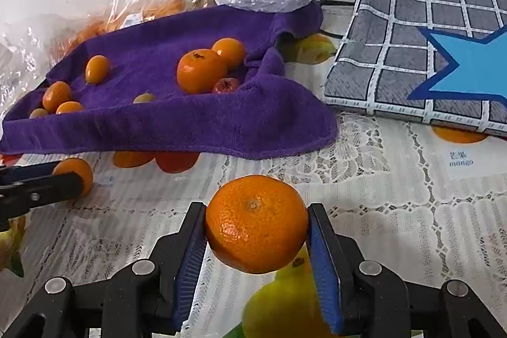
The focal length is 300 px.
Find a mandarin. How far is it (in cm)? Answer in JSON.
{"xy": [255, 228], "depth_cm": 10.0}
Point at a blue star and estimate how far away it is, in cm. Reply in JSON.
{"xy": [474, 52], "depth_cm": 19.3}
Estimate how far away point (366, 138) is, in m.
0.182
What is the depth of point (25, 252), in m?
0.168
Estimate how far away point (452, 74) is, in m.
0.179
